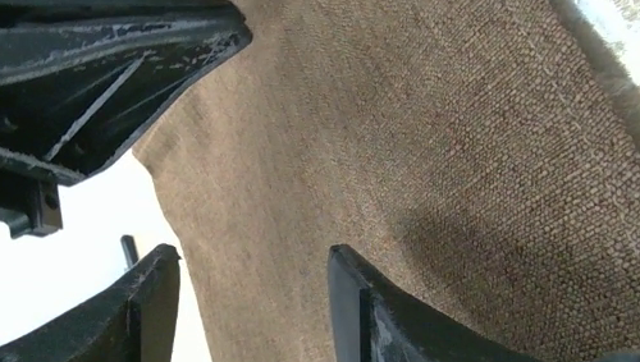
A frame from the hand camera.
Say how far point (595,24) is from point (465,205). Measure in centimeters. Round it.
Approx. 5 cm.
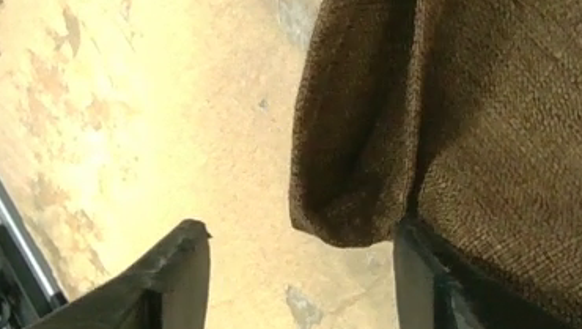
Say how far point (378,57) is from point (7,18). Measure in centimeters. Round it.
Approx. 26 cm.
